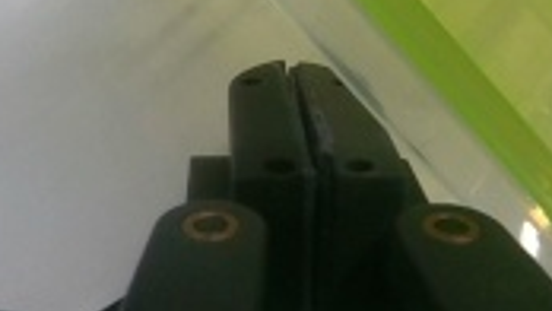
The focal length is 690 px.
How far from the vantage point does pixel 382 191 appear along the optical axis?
0.269 ft

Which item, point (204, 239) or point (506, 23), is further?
point (506, 23)

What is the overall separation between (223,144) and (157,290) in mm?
58

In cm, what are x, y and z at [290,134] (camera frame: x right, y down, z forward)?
(0.2, -0.3, 9.2)

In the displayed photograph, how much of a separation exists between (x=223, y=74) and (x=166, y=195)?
0.03m

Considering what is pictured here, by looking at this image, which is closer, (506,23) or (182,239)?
(182,239)

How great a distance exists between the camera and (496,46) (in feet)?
0.52

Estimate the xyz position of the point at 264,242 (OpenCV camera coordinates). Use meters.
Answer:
(-0.001, 0.009, 0.074)

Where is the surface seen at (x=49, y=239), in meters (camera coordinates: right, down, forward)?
(-0.036, 0.013, 0.109)

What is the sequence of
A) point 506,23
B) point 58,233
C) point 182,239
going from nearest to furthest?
point 182,239, point 58,233, point 506,23

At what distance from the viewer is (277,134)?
92 millimetres

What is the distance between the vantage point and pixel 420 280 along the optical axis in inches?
2.71

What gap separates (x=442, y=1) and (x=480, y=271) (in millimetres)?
96

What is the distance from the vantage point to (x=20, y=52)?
0.11m

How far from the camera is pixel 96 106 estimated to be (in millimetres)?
116

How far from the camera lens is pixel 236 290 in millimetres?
66

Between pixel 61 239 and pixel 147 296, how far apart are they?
0.163 ft

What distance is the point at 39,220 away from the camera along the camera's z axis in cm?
10.9

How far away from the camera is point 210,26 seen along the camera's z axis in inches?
4.94

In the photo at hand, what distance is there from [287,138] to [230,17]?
3.9 centimetres

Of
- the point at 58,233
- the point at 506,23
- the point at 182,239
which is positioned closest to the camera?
the point at 182,239

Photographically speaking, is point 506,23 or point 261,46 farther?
point 506,23

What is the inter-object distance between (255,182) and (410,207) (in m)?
0.02
